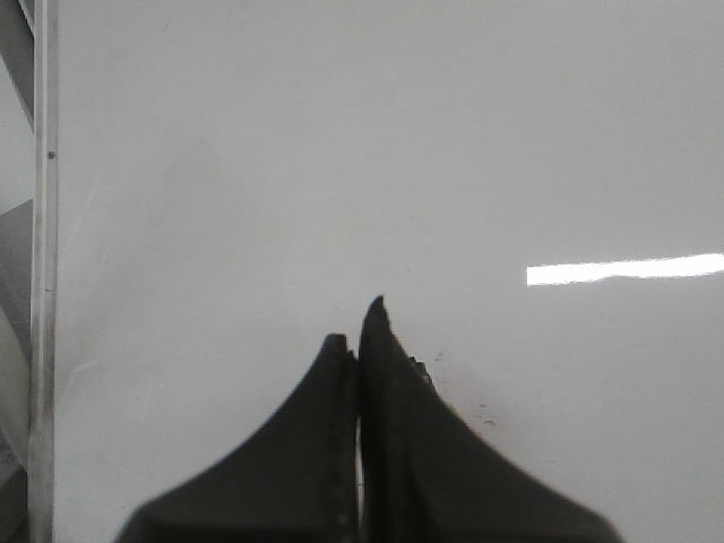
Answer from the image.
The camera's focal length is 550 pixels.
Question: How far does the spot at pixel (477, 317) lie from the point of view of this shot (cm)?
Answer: Maybe 36.4 cm.

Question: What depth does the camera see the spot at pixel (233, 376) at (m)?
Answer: Looks like 0.393 m.

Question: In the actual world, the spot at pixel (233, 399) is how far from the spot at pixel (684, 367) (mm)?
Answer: My estimate is 292 mm.

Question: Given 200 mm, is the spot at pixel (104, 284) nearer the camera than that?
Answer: no

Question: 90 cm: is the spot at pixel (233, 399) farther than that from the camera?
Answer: no

